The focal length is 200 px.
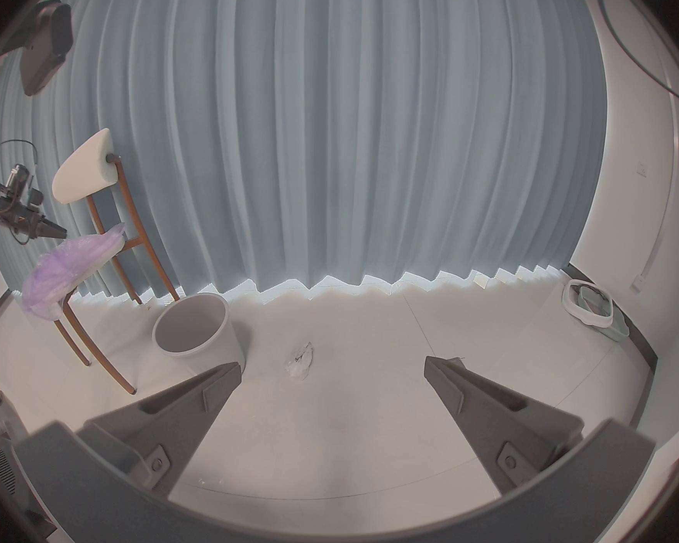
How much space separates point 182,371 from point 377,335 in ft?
2.324

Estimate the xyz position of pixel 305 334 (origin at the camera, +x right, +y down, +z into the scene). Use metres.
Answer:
(-0.124, 0.231, 0.704)

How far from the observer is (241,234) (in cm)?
77.2

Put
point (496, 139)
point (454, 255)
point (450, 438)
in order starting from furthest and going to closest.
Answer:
point (454, 255) > point (496, 139) > point (450, 438)

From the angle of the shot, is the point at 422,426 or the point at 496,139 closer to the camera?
the point at 422,426

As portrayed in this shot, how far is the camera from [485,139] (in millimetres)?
555

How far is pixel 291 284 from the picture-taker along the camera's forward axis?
0.941 m

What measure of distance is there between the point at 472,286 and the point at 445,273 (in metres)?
0.156

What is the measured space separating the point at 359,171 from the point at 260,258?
19.59 inches

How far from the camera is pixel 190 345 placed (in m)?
0.534

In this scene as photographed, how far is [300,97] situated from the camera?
18.29 inches

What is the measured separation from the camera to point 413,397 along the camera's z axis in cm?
50.9

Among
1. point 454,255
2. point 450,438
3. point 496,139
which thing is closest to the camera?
point 450,438

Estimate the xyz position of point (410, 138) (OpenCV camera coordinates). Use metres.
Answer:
(0.241, -0.443, 0.572)

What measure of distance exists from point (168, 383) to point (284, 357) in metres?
0.426

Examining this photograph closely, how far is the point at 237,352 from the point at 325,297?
1.426 ft

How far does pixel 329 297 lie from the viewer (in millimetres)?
870

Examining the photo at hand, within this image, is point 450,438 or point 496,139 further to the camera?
point 496,139

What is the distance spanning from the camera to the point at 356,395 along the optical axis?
521mm

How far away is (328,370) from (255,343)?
0.922ft

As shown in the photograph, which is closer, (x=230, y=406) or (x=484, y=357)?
(x=230, y=406)

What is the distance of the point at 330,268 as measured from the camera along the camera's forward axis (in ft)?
2.956

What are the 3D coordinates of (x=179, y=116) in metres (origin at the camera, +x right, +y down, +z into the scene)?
(-0.507, -0.497, 0.416)
